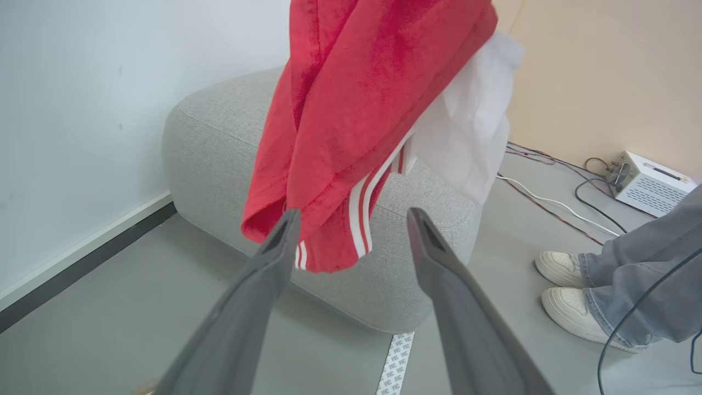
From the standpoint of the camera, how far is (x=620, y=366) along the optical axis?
0.54 meters

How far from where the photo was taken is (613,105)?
1.07 meters

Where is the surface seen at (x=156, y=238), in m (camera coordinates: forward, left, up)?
(0.572, 0.421, -0.108)

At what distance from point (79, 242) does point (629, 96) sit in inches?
71.03

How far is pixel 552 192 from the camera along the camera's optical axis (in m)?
1.04

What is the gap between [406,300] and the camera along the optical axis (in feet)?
1.22

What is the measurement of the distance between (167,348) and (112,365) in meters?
0.08

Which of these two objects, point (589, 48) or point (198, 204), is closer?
point (198, 204)

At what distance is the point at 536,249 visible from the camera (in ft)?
2.57

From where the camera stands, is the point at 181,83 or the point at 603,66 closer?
the point at 181,83

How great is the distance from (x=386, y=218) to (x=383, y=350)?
1.010 ft

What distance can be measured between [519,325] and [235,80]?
0.79 m

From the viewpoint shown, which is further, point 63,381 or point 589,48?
point 589,48

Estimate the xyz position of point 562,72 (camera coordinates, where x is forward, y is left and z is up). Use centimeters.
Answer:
(108.1, -89.1, 48.9)

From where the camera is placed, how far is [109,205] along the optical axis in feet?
1.59

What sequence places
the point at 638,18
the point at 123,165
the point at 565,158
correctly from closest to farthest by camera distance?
the point at 123,165
the point at 638,18
the point at 565,158

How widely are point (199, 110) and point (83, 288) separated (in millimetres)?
395

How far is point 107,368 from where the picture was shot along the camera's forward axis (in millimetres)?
382

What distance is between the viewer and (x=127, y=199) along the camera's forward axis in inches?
20.29

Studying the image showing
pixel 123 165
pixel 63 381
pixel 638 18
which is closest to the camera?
pixel 63 381

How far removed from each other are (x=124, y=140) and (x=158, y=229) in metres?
0.22

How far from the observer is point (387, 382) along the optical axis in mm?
458

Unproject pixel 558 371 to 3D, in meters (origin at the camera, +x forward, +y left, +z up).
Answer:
(0.521, -0.427, -0.374)
